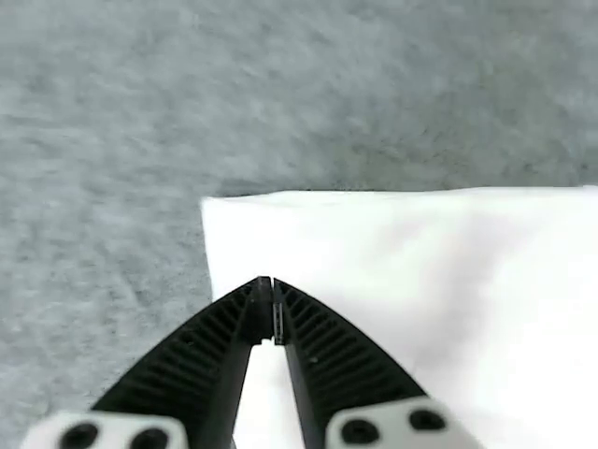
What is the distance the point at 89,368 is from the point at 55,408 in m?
0.02

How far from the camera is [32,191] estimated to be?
15.9 centimetres

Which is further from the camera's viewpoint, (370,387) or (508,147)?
(508,147)

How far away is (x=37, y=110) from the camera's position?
15.3 centimetres

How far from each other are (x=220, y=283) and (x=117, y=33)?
9.9 cm

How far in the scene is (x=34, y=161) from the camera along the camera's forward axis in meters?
0.16

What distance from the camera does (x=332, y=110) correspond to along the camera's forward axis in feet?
0.52

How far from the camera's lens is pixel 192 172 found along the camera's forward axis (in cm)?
16.1

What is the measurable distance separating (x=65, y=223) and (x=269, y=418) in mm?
114

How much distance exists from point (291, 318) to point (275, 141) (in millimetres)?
75

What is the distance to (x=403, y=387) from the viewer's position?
0.279 feet

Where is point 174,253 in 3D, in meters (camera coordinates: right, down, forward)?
(-0.045, 0.014, 0.167)

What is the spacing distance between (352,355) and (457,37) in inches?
4.88

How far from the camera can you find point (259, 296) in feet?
0.40

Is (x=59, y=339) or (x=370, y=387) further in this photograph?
(x=59, y=339)

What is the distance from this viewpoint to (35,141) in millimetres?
156

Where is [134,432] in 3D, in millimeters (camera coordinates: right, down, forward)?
(-26, 36, 71)

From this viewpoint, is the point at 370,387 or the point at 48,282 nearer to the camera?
the point at 370,387

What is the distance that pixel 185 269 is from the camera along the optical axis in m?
0.17

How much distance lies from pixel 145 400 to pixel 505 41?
0.543 feet

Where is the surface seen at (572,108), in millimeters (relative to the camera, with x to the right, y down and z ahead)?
(110, -43, 165)
